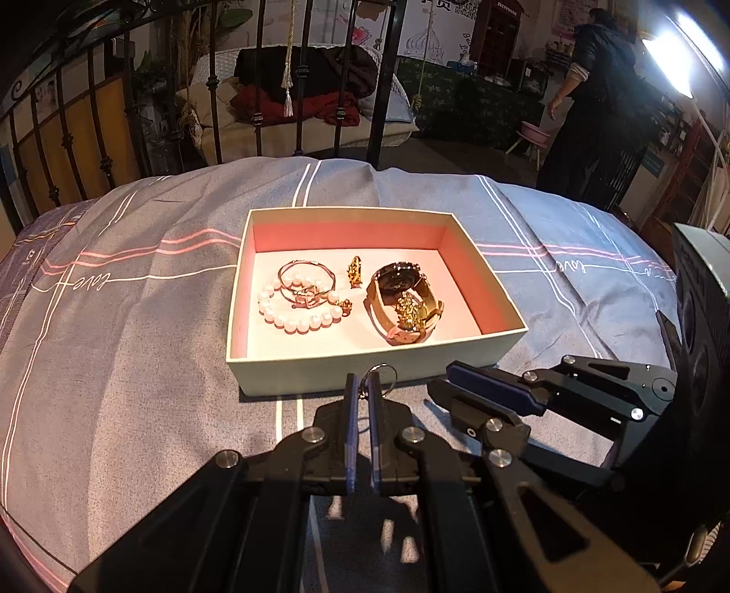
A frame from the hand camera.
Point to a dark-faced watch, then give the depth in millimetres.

(398,279), 223 millimeters

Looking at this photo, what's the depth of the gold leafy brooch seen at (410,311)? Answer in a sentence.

It's about 225 millimeters away.

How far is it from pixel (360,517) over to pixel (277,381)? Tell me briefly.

Somewhere around 93 millimeters.

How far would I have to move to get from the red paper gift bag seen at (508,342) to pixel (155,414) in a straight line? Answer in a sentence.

This photo doesn't show any red paper gift bag.

